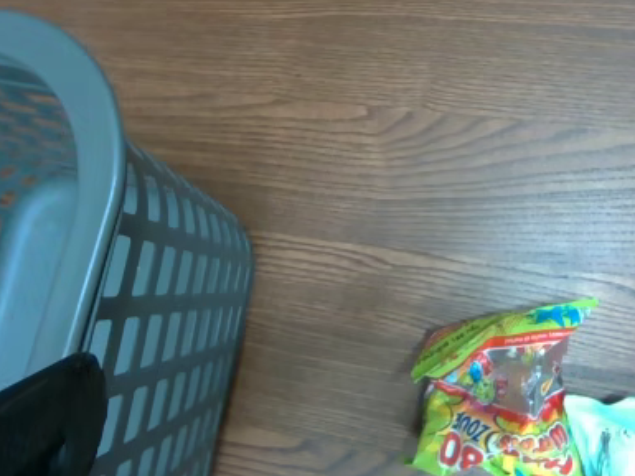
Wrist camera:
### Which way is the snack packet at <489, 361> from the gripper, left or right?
Right

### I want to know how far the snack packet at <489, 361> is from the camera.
38.4cm

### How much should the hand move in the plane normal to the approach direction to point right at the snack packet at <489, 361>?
Right 7.8cm, down 20.4cm

